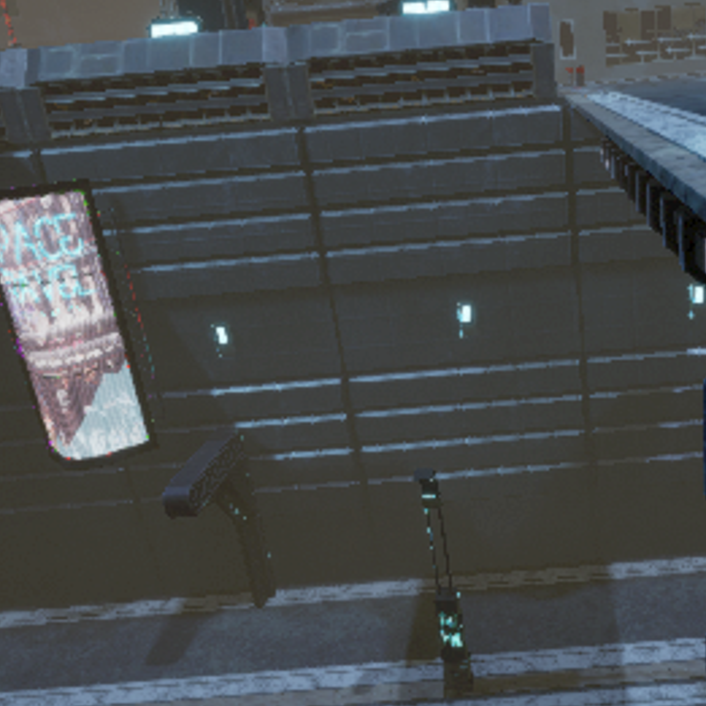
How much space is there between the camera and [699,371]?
2024 centimetres

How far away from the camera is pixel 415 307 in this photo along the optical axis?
21.4m

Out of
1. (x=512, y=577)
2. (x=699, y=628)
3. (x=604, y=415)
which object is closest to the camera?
(x=699, y=628)

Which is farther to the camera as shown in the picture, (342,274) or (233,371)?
(233,371)

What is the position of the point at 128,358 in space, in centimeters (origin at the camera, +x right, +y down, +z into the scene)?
(-506, 22, 2256)

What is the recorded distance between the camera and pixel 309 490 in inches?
916

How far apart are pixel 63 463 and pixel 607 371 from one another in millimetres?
13430

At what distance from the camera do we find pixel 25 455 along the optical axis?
2445 cm

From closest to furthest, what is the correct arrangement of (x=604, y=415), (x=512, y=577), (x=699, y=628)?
(x=699, y=628)
(x=604, y=415)
(x=512, y=577)

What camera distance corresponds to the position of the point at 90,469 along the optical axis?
24372mm

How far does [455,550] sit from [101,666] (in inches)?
358

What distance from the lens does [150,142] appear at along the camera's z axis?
70.0ft

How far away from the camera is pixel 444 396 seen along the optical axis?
21749 millimetres

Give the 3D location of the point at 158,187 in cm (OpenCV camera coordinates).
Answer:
(-413, -369, 2156)

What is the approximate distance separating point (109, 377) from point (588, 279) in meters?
12.2

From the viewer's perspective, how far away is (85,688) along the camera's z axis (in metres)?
22.0

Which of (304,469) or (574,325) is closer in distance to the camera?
(574,325)

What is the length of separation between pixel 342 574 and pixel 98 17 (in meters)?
55.4

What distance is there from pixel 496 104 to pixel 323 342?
23.3ft

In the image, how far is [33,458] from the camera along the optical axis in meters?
24.4

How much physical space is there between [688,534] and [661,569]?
1230 mm

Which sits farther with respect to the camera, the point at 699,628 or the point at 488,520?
the point at 488,520

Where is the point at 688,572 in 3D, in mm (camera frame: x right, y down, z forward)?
(8847, 5811, 21228)
